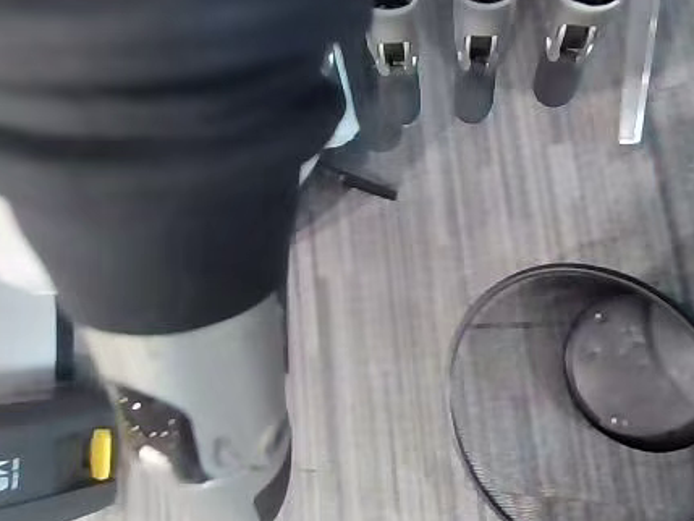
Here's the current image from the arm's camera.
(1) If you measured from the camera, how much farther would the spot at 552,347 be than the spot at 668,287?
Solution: about 85 mm
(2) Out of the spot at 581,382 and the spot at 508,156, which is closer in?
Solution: the spot at 581,382
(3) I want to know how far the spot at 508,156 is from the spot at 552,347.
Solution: about 271 mm
